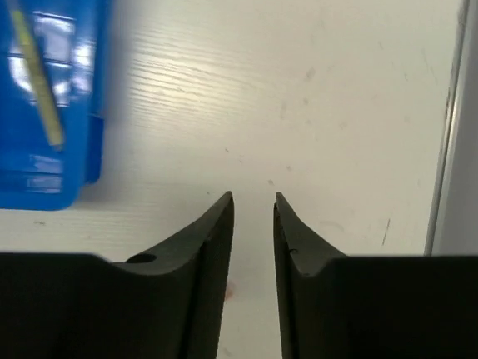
What's the approach-axis offset to the tray near (83, 42) from the fingertips, in centimetres? Round it.
About 9 centimeters.
Estimate how far the pale-yellow stick near (37, 67) sits to the left or right of the gripper tips. Answer in centimetres. Round it.
Left by 17 centimeters.
Is the tray near (83, 42) to the gripper's left or to its right?
Left.
Along the gripper's pointing direction, would the pale-yellow stick near (37, 67) lie beyond a 30 centimeters advance? (Y/N)
N.
